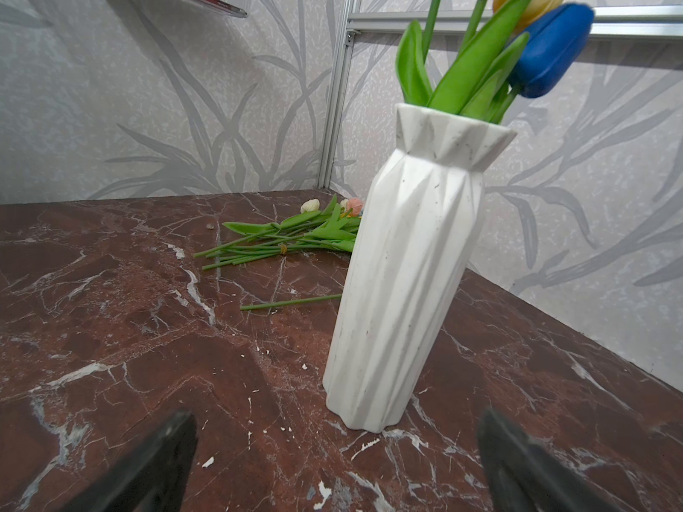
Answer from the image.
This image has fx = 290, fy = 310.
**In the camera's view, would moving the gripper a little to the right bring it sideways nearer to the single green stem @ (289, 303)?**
No

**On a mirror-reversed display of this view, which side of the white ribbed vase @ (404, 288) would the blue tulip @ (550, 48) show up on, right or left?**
Left

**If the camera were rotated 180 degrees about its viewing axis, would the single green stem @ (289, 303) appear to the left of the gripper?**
No

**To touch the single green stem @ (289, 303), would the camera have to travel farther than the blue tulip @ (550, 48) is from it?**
Yes

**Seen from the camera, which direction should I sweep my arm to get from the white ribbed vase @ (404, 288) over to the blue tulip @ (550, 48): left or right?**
Right

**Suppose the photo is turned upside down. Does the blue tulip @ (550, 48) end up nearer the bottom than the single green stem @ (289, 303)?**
Yes

